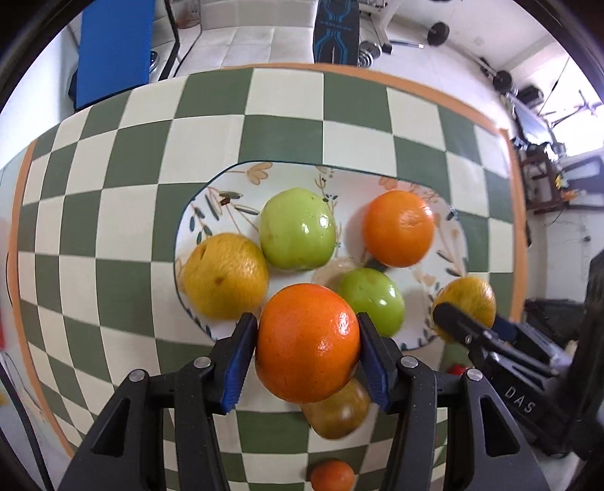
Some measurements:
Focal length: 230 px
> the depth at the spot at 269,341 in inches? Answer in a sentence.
The z-distance from the camera to the spot at 269,341 is 3.6 in.
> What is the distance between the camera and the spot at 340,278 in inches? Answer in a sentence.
The z-distance from the camera to the spot at 340,278 is 8.0 in.
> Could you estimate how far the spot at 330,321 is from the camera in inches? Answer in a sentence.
Relative to the camera, the spot at 330,321 sits at a depth of 3.6 in.
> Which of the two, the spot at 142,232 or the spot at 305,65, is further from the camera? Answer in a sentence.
Of the spot at 142,232 and the spot at 305,65, the more remote from the camera is the spot at 305,65.
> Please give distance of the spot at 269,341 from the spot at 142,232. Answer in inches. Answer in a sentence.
Between the spot at 269,341 and the spot at 142,232, the distance is 7.1 in.
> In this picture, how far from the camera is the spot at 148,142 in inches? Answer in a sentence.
In this image, the depth of the spot at 148,142 is roughly 7.2 in.
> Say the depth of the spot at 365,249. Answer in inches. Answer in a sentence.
The spot at 365,249 has a depth from the camera of 8.1 in.
